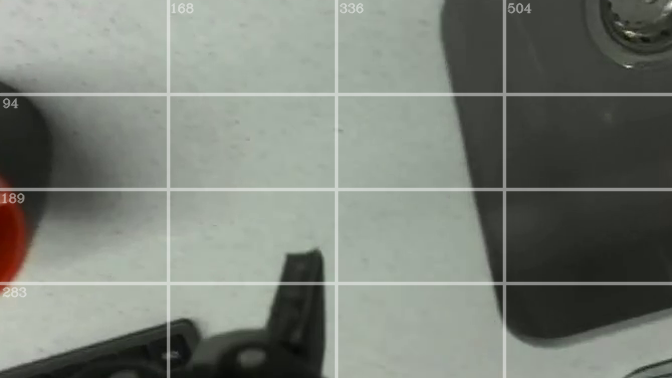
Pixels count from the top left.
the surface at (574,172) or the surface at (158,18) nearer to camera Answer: The surface at (158,18).
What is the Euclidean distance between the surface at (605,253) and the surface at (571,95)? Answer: Roughly 11.0 centimeters.
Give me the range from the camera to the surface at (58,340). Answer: Roughly 44.9 centimeters.
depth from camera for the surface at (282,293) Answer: Roughly 14.1 centimeters.
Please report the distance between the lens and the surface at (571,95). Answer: Roughly 45.8 centimeters.
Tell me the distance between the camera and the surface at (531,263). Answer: Roughly 47.2 centimeters.
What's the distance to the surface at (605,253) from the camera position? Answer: Roughly 48.3 centimeters.
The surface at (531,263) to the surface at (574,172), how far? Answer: Roughly 6.5 centimeters.
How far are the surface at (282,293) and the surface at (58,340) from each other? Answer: Roughly 35.3 centimeters.
